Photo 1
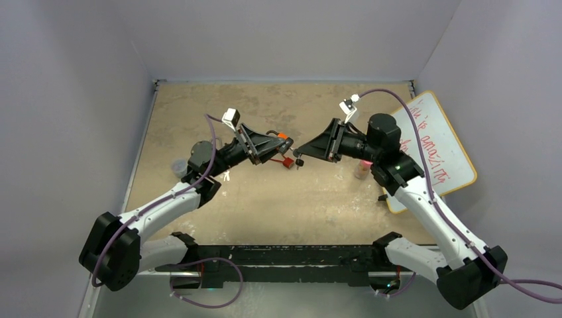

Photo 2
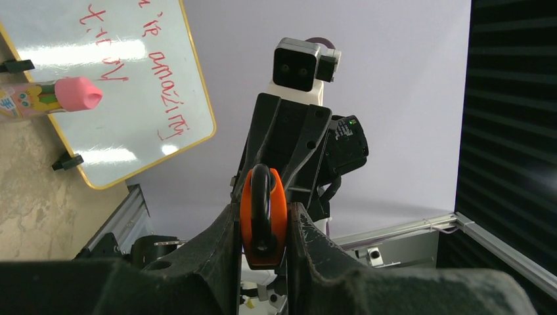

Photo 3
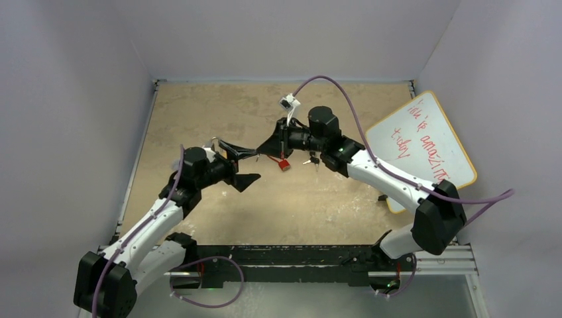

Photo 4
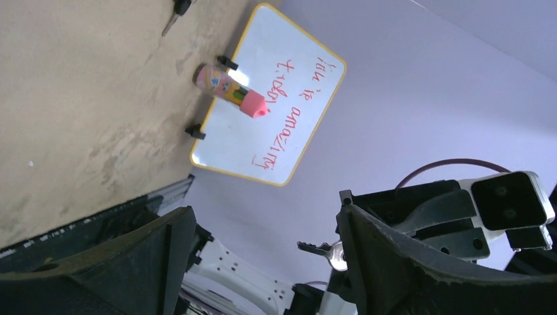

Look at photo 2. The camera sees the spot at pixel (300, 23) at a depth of 2 feet.
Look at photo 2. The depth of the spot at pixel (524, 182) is 7 feet.
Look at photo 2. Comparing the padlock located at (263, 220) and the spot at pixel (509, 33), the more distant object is the spot at pixel (509, 33).
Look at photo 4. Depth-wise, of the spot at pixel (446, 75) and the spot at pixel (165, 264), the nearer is the spot at pixel (165, 264).
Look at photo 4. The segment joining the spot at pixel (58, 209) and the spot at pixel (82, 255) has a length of 1 foot.
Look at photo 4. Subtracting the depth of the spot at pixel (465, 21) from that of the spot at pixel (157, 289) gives -2 feet.
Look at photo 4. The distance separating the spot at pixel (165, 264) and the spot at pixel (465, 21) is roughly 3 feet.
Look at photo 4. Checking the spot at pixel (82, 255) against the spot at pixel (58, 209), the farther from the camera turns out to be the spot at pixel (58, 209).
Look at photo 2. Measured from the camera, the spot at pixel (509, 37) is 6 feet away.
